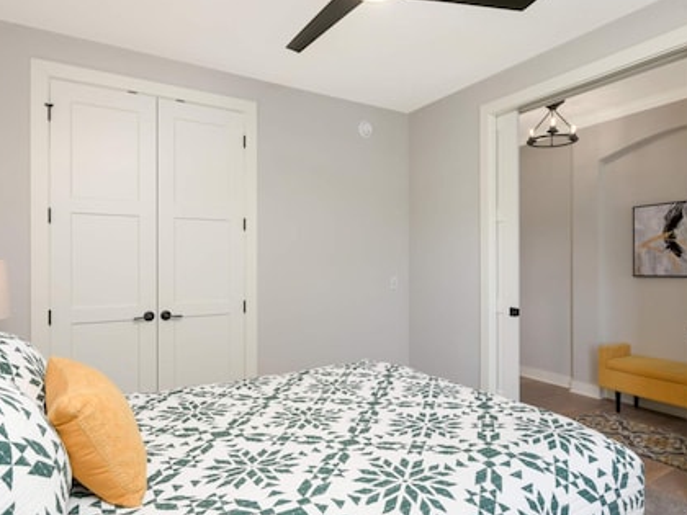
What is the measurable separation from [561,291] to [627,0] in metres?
3.15

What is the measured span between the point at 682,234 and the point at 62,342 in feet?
15.9

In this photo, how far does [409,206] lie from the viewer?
4433mm

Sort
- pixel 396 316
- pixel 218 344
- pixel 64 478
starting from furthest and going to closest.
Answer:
pixel 396 316 > pixel 218 344 > pixel 64 478

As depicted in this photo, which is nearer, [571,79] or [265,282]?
[571,79]

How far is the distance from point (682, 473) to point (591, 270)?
228 centimetres

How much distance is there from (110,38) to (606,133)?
4.26 metres

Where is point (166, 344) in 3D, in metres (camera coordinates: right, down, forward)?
(-1.22, 0.60, 3.36)

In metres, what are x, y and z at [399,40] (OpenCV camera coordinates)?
(0.37, -1.38, 3.00)

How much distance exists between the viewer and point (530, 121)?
15.3ft

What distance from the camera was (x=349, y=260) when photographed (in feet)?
13.6

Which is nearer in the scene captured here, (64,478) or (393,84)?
(64,478)

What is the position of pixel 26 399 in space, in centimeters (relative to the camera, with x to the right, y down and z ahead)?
(-74, 33, 115)

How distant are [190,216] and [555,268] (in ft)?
12.5

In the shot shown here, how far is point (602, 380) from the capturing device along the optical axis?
13.6 ft

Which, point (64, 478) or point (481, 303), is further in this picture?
point (481, 303)

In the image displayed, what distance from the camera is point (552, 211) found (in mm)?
5090

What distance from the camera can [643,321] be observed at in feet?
14.0

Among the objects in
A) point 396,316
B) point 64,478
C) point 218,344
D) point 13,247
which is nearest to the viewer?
point 64,478

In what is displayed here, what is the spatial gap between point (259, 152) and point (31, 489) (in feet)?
10.1

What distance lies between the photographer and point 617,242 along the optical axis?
4.52m

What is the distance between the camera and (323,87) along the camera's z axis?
3851 mm

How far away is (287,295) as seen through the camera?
12.5ft
